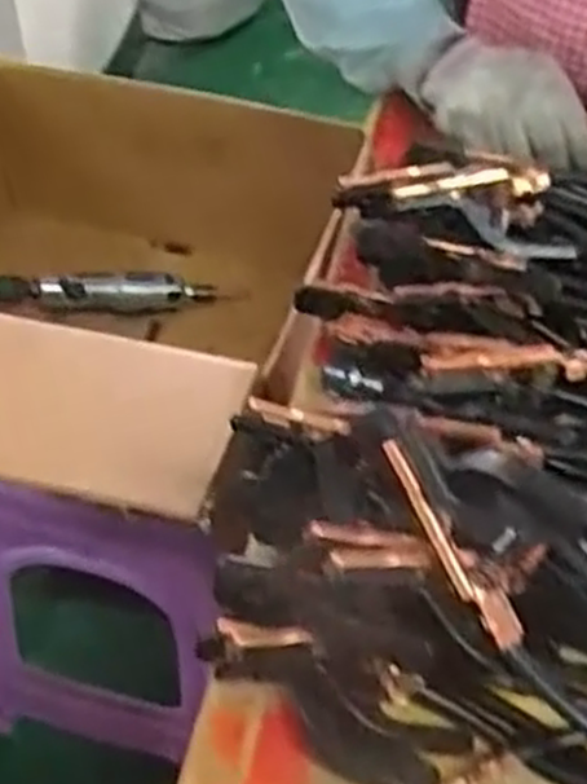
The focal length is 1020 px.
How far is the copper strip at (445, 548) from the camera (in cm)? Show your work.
Opposite edges: (381, 445), (521, 644)
Actual size ≈ 10.1 cm
Size in the image = sqrt((521 - 381)^2 + (644 - 445)^2) = 243 px
Depth = focal length * actual size / size in the image = 1020 * 10.1 / 243 = 42.4 cm
